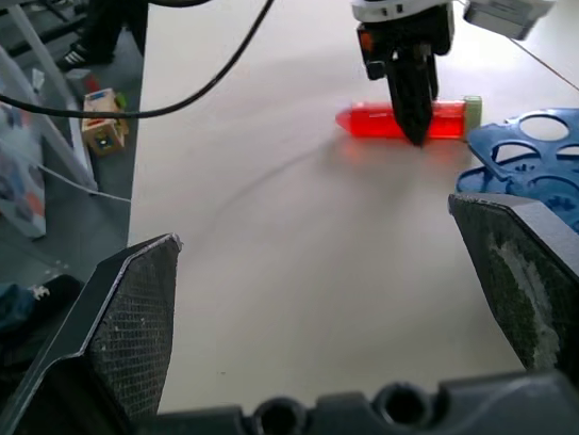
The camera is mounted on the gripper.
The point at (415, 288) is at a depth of 10.2 inches.
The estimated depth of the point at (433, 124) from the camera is 12.9 inches.
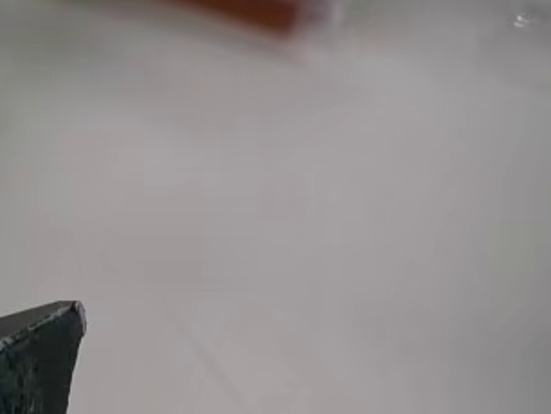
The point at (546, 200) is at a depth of 10.6 inches.
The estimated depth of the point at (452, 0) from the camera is 13.2 inches.
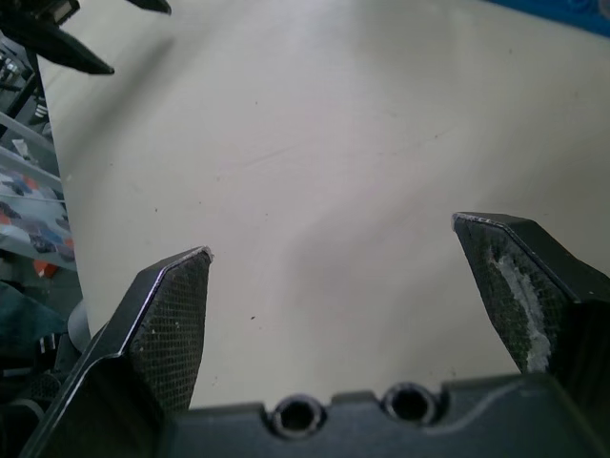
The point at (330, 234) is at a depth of 5.9 inches.
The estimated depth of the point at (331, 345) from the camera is 5.0 inches.
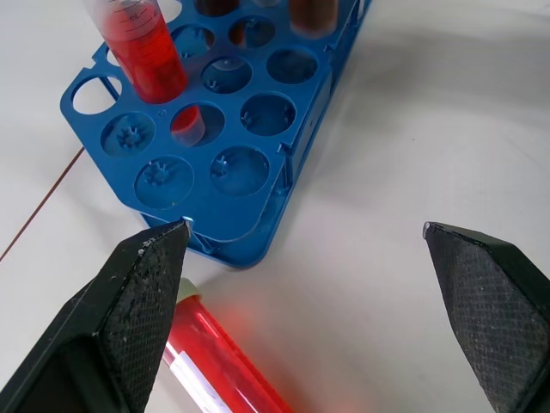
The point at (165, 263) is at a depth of 3.2 inches.
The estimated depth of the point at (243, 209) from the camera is 5.9 inches.
